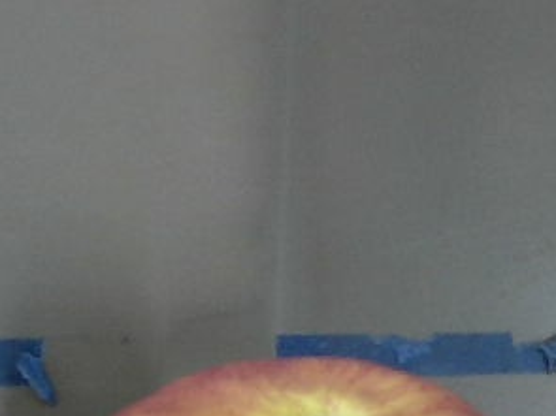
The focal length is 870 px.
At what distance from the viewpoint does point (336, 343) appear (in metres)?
0.20

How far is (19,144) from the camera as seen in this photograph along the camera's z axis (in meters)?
0.17

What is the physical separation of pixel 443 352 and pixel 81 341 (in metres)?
0.08

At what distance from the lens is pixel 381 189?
0.646 feet

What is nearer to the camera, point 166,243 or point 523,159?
point 166,243

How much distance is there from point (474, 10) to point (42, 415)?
5.10 inches

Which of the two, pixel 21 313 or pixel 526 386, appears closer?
pixel 21 313

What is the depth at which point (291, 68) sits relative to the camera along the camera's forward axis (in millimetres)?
189

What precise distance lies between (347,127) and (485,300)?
52 mm

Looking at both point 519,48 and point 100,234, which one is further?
point 519,48

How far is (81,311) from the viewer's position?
179mm

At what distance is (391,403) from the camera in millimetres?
168

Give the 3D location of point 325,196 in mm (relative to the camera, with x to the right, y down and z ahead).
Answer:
(10, -3, 193)

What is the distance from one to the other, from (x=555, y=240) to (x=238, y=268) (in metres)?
0.08

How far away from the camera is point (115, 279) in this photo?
180mm

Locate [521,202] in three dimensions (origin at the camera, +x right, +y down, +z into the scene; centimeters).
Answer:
(5.6, -0.1, 20.7)

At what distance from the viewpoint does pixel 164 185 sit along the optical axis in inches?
7.17

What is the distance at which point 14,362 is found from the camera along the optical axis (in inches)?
6.89

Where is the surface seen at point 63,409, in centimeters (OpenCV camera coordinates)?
(-4.4, 4.2, 17.8)

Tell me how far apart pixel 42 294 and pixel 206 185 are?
0.04m
